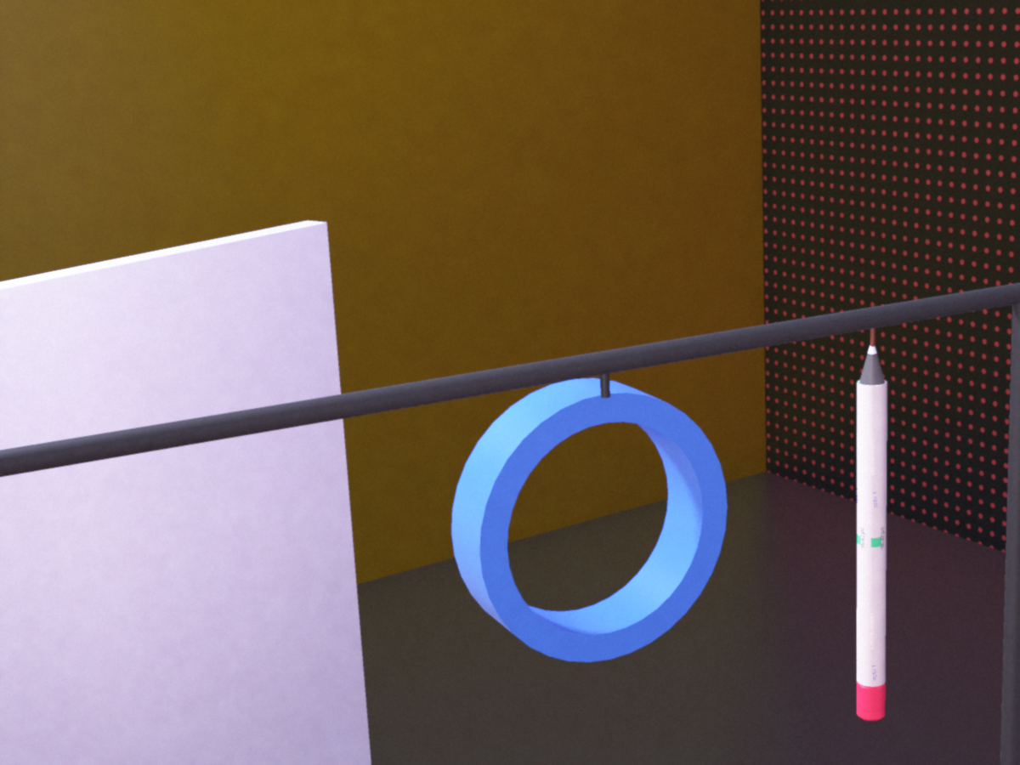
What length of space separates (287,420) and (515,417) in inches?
3.49

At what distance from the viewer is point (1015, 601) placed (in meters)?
0.64

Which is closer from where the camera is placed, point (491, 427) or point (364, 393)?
point (364, 393)

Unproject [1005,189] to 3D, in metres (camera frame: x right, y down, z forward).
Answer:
(1.145, -0.447, 3.712)

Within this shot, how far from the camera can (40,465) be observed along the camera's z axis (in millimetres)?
460

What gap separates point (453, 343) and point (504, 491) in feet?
11.26

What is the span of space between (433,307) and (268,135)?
23.69 inches

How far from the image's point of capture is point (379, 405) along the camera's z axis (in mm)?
501

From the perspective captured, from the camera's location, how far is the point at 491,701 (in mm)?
3267

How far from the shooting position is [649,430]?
1.865 ft

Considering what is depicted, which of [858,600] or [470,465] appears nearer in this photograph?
[470,465]

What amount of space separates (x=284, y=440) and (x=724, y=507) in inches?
23.84

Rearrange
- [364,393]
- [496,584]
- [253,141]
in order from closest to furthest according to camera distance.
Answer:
[364,393]
[496,584]
[253,141]

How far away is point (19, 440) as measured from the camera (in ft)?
3.18

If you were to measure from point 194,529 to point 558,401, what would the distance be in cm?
59.1

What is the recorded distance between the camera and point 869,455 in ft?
1.93

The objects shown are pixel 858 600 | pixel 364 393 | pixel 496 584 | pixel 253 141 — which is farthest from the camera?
pixel 253 141

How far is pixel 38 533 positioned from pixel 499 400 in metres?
3.09

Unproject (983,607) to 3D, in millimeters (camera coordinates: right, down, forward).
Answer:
(1060, 504, 3598)

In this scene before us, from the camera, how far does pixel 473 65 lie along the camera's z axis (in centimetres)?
384.4

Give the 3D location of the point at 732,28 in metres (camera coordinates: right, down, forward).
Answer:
(0.589, -0.938, 4.254)

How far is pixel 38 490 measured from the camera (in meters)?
0.98
